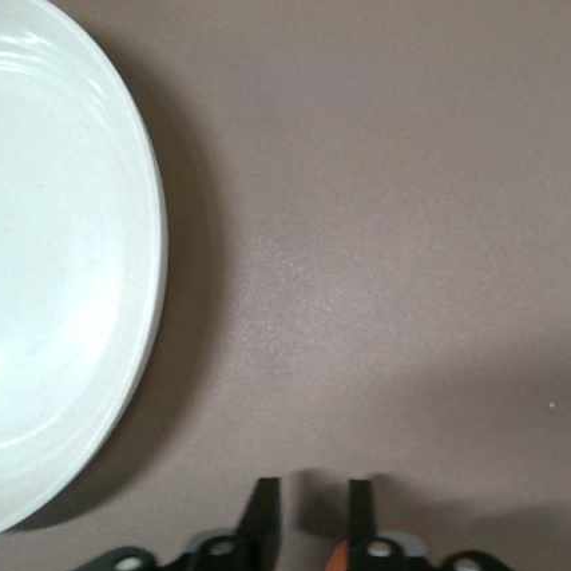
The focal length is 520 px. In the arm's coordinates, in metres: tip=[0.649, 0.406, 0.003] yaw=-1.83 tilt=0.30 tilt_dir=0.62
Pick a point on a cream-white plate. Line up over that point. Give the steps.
Cream-white plate: at (42, 213)
Where the gripper would land: (321, 505)
Offset right in the picture ≈ -0.105 m
Offset up in the picture ≈ 0.105 m
Picture right, in the arm's axes = (cos(yaw), sin(yaw)) = (cos(-1.83), sin(-1.83)) = (-0.256, -0.967)
Picture up, in the arm's axes = (-sin(yaw), cos(yaw)) = (0.967, -0.256)
Move = offset right × picture right + offset up × picture up = -0.105 × (-0.256, -0.967) + 0.105 × (0.967, -0.256) = (0.128, 0.075) m
New position = tip + move = (0.649, 0.406) + (0.128, 0.075) = (0.777, 0.481) m
Distance to move = √(0.128² + 0.075²) = 0.148 m
Lined up already (within 0.02 m)? 0.148 ≥ 0.02, so no
